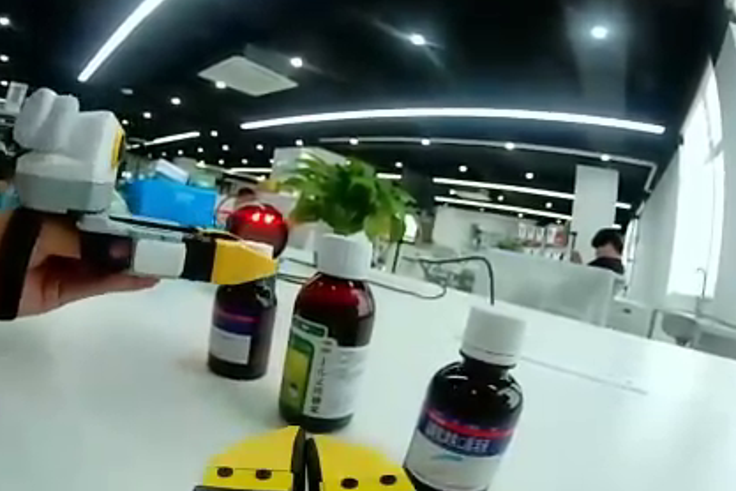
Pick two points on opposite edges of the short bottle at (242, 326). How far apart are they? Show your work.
Actual size ~ 4.4 cm
Edges: (213, 323), (272, 331)
Size in pixels = sqrt((272 - 213)**2 + (331 - 323)**2) = 60 px
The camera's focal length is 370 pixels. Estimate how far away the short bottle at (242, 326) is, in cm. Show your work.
Depth = focal length * actual size / size in pixels = 370 * 4.4 / 60 = 27.1 cm
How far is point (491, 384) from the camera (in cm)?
14.0
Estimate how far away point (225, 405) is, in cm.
21.9
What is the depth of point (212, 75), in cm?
403.4
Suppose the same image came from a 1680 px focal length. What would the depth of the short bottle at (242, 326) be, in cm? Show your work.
Depth = focal length * actual size / size in pixels = 1680 * 4.4 / 60 = 123.2 cm
